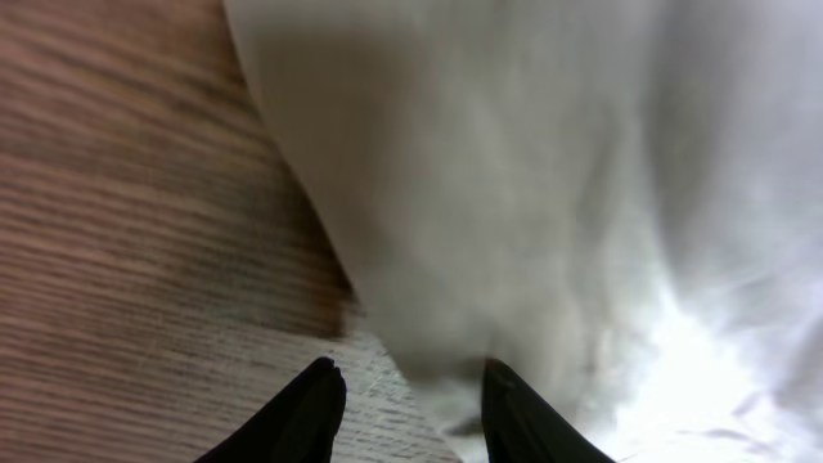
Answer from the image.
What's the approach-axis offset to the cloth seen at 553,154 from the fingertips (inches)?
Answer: 1.2 inches
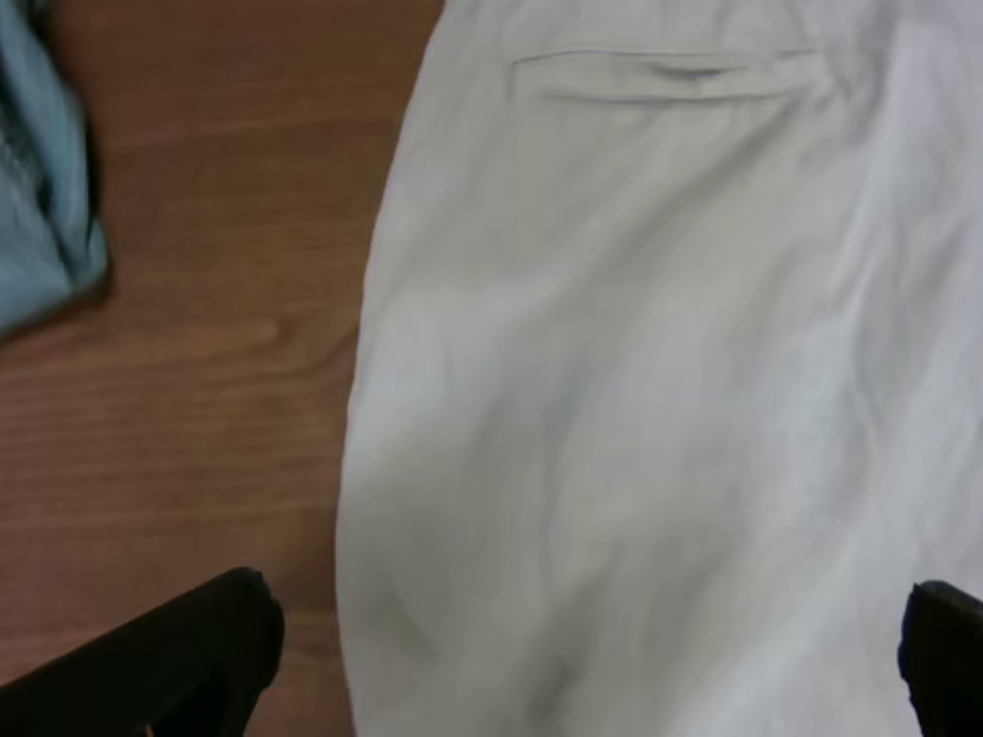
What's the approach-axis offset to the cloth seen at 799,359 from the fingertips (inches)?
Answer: 7.5 inches
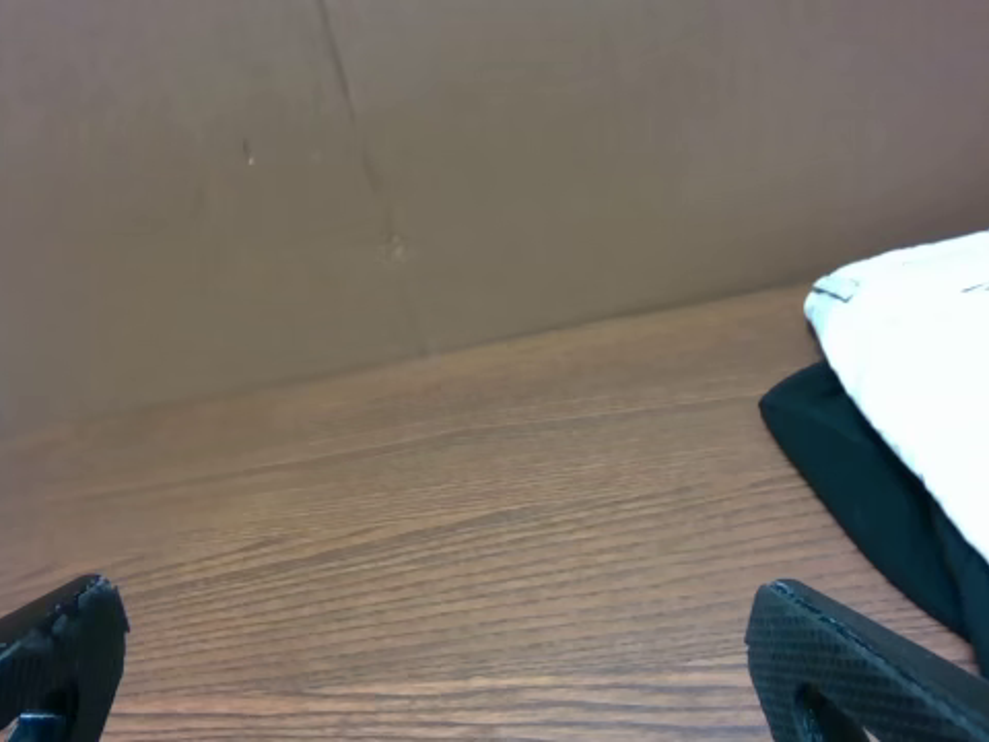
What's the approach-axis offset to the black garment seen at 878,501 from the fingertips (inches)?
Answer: 7.8 inches
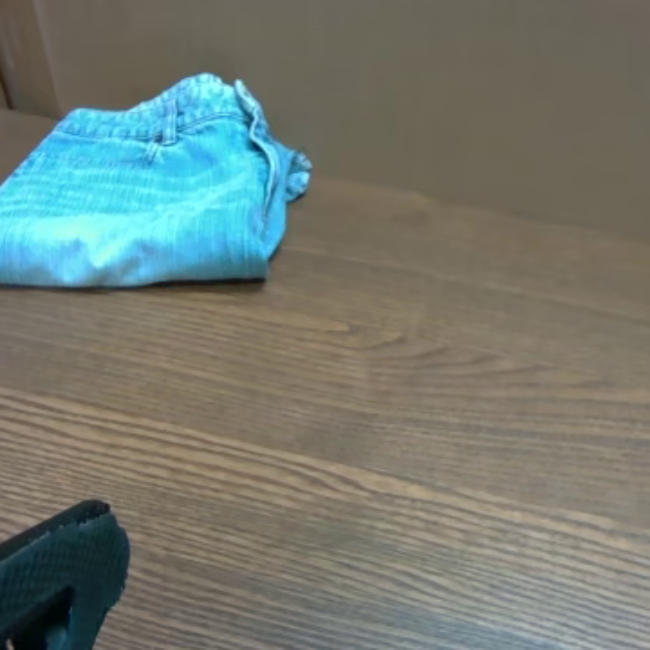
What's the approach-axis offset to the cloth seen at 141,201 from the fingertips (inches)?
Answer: 14.8 inches
